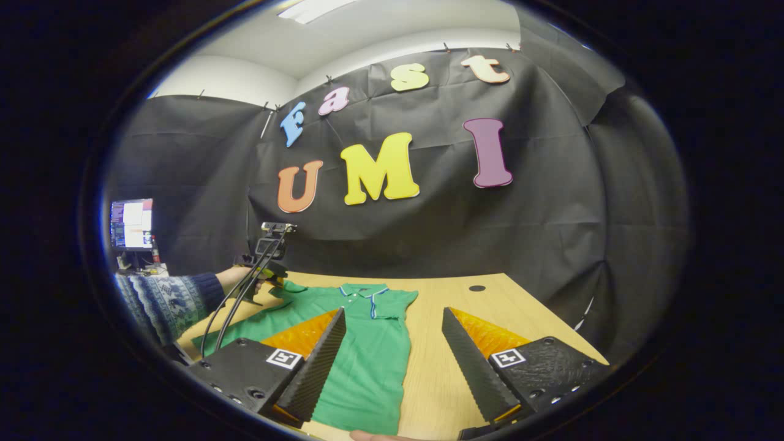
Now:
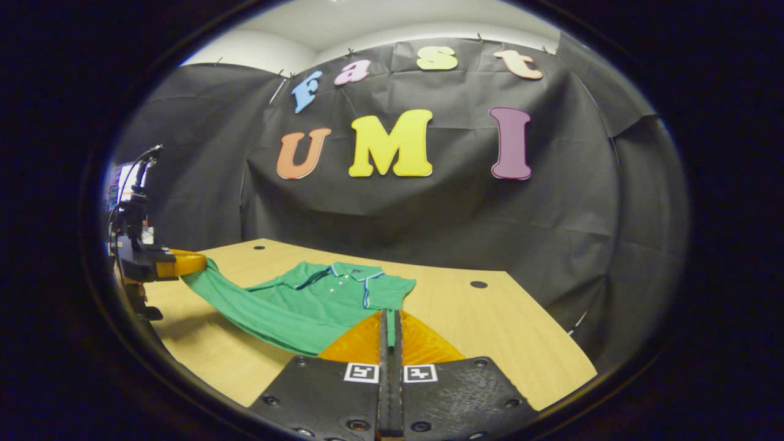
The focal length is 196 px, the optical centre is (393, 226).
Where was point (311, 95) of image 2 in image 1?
[299, 128]
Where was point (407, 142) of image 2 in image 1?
[393, 166]
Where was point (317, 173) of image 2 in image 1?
[316, 204]
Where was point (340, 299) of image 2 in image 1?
[351, 313]
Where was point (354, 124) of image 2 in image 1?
[343, 154]
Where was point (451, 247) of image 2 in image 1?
[449, 258]
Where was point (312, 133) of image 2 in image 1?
[306, 167]
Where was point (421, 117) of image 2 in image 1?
[402, 141]
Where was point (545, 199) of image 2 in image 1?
[529, 200]
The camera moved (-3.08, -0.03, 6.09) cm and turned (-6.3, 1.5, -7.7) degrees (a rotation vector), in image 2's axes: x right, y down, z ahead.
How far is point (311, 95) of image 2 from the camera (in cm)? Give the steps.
Match in image 1: (299, 128)
Lens distortion: too large to triangulate
Estimated depth ≈ 86.0 cm
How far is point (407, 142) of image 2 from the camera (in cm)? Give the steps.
Match in image 1: (393, 166)
Lens distortion: too large to triangulate
Estimated depth ≈ 68.3 cm
